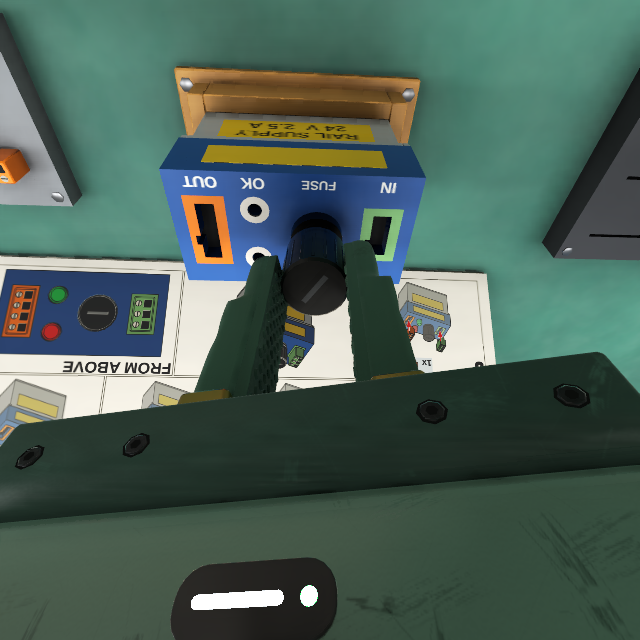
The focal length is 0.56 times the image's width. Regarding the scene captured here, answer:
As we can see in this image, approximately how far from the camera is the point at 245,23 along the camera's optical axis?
0.672 feet

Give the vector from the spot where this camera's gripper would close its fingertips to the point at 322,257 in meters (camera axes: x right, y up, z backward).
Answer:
(0.003, 0.002, 0.017)

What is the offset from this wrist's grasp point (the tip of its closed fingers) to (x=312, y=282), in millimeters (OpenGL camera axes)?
(-1, -6, 12)

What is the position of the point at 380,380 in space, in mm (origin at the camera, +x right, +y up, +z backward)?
(11, -11, -66)

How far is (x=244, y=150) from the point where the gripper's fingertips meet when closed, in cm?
6.7

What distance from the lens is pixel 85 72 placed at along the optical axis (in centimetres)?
21.9

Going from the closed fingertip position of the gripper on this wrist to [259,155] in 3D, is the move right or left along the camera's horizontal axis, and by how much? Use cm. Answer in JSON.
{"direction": "left", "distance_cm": 2.5}

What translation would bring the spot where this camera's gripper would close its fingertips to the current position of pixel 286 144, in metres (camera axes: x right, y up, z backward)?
(-0.014, 0.063, -0.025)

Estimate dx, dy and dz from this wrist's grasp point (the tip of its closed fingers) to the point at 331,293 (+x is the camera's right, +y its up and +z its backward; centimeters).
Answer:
(0.6, -1.0, 1.0)

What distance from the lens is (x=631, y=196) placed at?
0.26m

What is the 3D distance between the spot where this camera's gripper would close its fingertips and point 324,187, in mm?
38

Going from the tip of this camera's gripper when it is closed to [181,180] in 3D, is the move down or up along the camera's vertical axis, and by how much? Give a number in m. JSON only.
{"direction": "up", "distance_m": 0.038}

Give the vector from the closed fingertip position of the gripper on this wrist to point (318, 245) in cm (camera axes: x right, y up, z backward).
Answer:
(0.1, 0.8, 1.0)

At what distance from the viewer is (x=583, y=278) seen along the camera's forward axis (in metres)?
0.34

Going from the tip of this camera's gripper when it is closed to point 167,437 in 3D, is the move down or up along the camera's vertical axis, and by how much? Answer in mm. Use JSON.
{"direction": "down", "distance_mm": 40}

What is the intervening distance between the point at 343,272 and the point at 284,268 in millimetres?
22

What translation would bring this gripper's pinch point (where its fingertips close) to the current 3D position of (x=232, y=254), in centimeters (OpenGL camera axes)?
(-4.1, 1.2, -3.3)

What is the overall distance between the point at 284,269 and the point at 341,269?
21 millimetres

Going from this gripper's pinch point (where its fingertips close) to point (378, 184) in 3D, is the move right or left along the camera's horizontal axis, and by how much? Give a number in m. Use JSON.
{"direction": "right", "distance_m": 0.027}

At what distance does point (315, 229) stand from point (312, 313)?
35 millimetres
